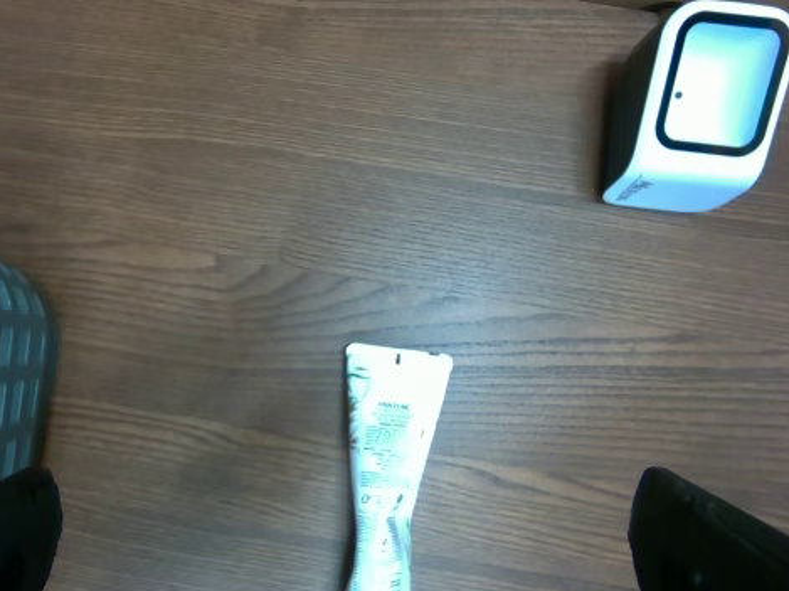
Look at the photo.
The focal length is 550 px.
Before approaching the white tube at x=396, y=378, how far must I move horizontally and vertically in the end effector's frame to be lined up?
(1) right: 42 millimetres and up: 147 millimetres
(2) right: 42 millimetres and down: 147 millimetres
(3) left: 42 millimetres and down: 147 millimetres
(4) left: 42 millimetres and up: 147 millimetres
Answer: 2
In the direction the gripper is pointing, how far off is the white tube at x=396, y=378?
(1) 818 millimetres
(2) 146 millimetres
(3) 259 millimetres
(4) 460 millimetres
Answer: 3
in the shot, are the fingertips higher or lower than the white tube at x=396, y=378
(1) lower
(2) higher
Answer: 1
